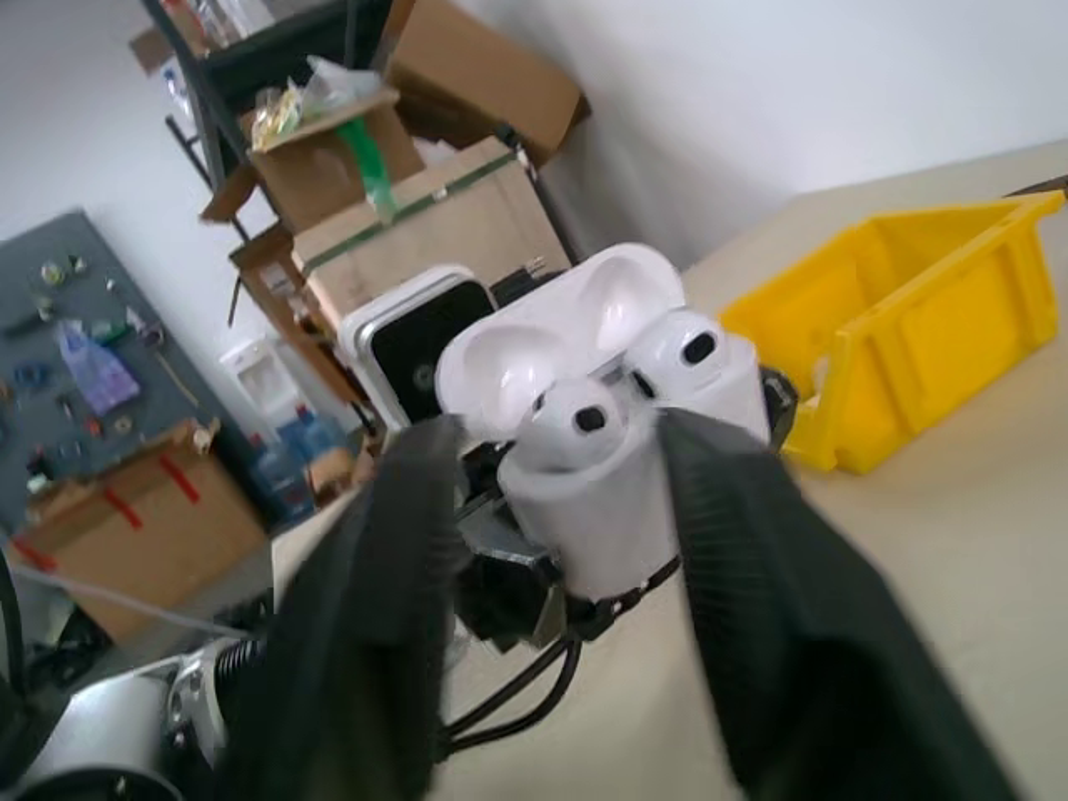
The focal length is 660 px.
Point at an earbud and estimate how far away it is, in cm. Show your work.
Pixel: (573, 429)
Edges: (521, 424), (624, 424)
Size in pixels = 624 − 521 = 103 px
Actual size ≈ 1.8 cm
Depth = focal length × actual size ÷ size in pixels = 660 × 1.8 ÷ 103 = 11.5 cm
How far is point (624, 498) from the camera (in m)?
0.11
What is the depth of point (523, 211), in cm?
106.3
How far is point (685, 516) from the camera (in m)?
0.09
